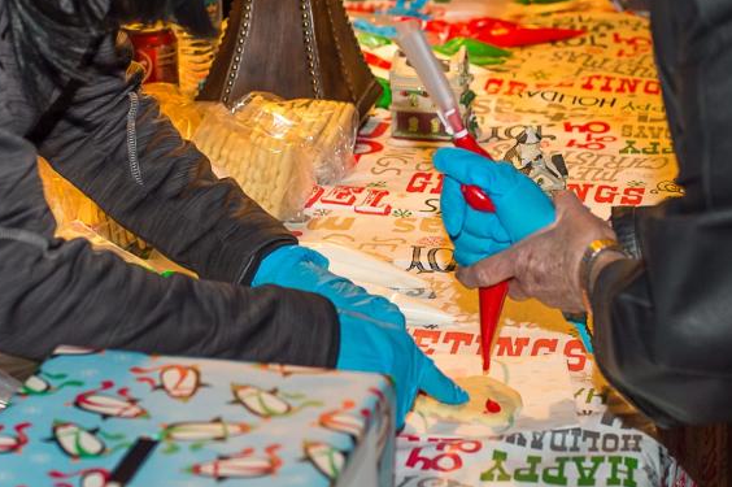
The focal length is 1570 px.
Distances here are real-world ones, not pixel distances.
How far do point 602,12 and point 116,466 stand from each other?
1712 millimetres

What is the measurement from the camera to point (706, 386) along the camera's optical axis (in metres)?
1.15

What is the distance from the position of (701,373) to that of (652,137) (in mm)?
913

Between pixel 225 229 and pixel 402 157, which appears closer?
pixel 225 229

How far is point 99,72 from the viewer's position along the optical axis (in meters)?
1.57

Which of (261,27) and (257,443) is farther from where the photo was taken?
(261,27)

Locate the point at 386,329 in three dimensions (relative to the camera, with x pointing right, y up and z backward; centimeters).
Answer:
(2, -7, -137)

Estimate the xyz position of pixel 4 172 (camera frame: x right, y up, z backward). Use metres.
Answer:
(-0.27, 0.05, -1.20)

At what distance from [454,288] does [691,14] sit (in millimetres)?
620

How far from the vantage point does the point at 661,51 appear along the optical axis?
114 cm

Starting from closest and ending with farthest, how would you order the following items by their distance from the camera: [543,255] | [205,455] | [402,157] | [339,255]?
[205,455]
[543,255]
[339,255]
[402,157]

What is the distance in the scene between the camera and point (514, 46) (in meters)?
2.38

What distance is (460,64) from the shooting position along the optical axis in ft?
6.63

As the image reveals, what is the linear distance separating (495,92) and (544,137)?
0.62 feet

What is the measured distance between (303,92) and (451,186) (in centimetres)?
56

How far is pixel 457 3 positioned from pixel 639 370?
147cm

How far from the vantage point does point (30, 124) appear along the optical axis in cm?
131

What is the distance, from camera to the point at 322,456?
1015 millimetres

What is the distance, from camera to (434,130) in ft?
6.61

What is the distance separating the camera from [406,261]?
169 centimetres

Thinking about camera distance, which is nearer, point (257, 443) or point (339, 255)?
point (257, 443)

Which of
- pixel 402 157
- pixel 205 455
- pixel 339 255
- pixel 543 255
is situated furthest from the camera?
pixel 402 157

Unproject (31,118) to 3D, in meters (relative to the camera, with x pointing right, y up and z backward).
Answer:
(-0.28, 0.10, -1.30)
